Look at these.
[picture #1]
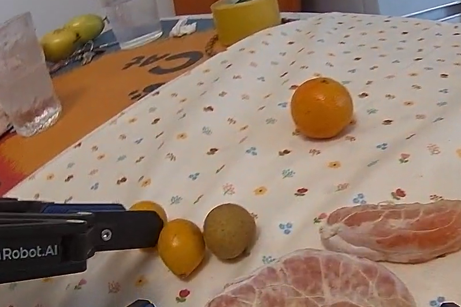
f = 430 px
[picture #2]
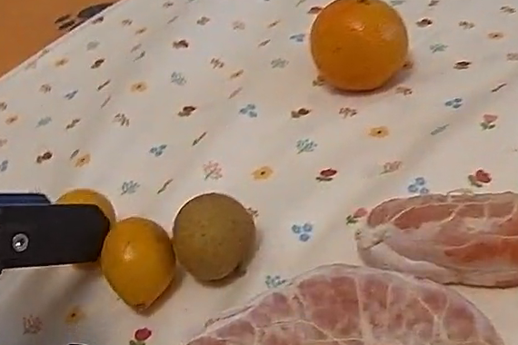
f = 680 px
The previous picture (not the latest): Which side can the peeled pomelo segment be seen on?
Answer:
right
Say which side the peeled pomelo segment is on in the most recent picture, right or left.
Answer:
right
